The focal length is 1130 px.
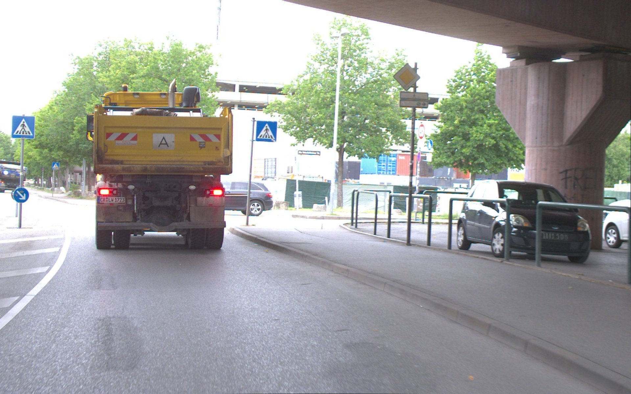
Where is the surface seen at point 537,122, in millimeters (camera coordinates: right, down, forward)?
(5616, -1767, 28238)

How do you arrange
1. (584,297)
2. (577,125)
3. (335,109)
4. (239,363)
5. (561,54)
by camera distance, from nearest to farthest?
(239,363) → (584,297) → (577,125) → (561,54) → (335,109)

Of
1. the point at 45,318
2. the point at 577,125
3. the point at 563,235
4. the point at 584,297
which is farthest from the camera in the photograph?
the point at 577,125

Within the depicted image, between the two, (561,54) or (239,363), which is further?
(561,54)

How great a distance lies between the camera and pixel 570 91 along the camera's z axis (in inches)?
1078

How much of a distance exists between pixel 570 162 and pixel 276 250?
890cm

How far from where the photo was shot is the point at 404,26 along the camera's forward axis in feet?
89.9

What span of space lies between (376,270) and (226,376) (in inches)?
324

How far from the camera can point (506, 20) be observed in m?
24.4

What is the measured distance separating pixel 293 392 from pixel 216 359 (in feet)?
4.91

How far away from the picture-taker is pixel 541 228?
19.8 m

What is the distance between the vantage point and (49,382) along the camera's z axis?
323 inches

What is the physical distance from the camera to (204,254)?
824 inches

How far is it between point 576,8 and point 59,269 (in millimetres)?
13801

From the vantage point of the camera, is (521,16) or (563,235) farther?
(521,16)

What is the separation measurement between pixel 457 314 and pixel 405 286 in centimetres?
246

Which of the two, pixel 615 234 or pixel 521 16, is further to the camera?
pixel 615 234

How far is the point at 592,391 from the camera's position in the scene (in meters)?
7.96

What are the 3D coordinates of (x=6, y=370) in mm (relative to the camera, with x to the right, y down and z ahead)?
(-2351, 1353, 8623)

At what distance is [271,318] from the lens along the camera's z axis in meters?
11.8

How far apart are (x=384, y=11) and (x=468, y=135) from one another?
40.8 m

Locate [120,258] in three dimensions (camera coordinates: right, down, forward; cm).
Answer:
(-340, 114, 1980)

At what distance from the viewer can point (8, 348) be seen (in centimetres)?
972
